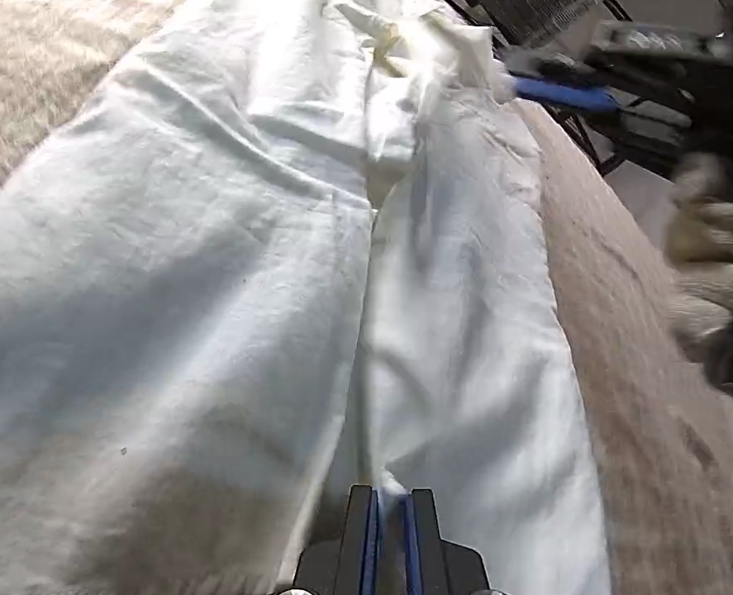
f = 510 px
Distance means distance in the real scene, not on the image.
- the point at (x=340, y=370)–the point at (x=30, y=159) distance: 10.5 cm
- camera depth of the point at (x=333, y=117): 18.8 cm
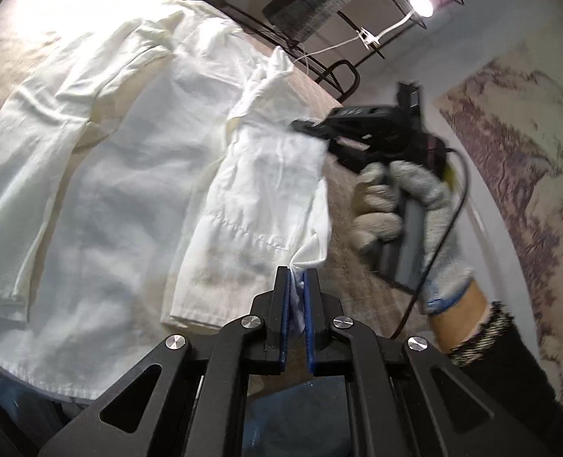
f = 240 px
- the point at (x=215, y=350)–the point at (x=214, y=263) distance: 6.8 cm
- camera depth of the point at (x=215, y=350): 6.5 cm
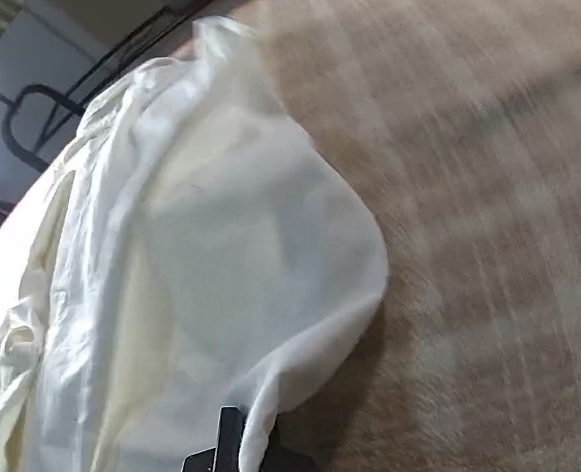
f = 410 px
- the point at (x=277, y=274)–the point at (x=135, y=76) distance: 28.5 cm
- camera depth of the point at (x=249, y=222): 16.0 cm
